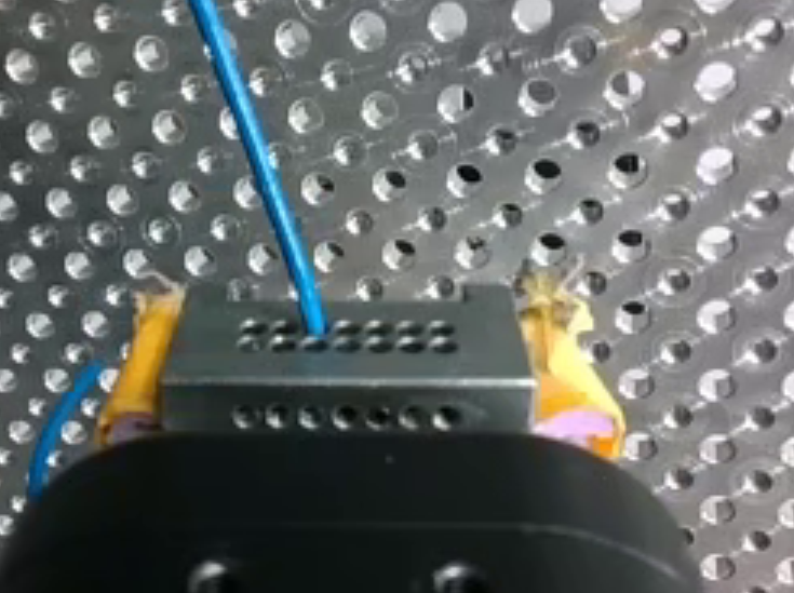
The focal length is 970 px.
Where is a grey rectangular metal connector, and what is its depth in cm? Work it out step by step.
Pixel: (416, 367)
Opposite edges: (166, 359), (526, 359)
Size in pixels = 526 − 166 = 360 px
Real size ≈ 4.1 cm
Depth = focal length × real size ÷ size in pixels = 970 × 4.1 ÷ 360 = 11.0 cm
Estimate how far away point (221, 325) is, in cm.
11.7
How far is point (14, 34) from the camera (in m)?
0.29
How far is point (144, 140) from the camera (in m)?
0.30
